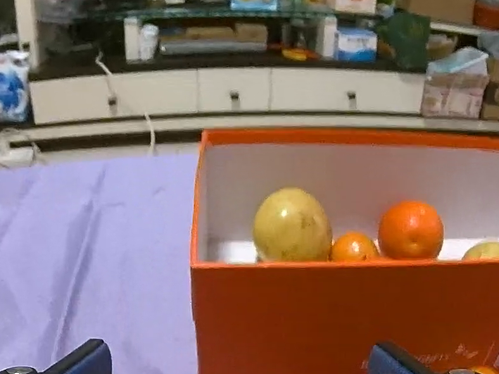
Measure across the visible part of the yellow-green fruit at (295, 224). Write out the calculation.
Actual size ≈ 5.6 cm
Edges: (252, 224), (330, 224)
Size in pixels = 330 - 252 = 78 px
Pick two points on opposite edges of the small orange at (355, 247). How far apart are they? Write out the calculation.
Actual size ≈ 3.4 cm
Edges: (332, 247), (377, 247)
Size in pixels = 377 - 332 = 45 px
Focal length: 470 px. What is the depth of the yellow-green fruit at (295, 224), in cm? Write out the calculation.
Distance from the camera = focal length × actual size / size in pixels = 470 × 5.6 / 78 = 33.7 cm
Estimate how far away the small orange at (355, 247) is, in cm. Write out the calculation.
Distance from the camera = focal length × actual size / size in pixels = 470 × 3.4 / 45 = 35.5 cm
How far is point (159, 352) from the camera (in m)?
0.293
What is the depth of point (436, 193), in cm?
38.0
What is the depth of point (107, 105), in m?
1.483
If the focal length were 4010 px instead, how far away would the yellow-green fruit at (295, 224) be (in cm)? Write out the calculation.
Distance from the camera = focal length × actual size / size in pixels = 4010 × 5.6 / 78 = 287.9 cm
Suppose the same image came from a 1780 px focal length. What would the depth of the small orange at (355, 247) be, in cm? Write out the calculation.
Distance from the camera = focal length × actual size / size in pixels = 1780 × 3.4 / 45 = 134.5 cm
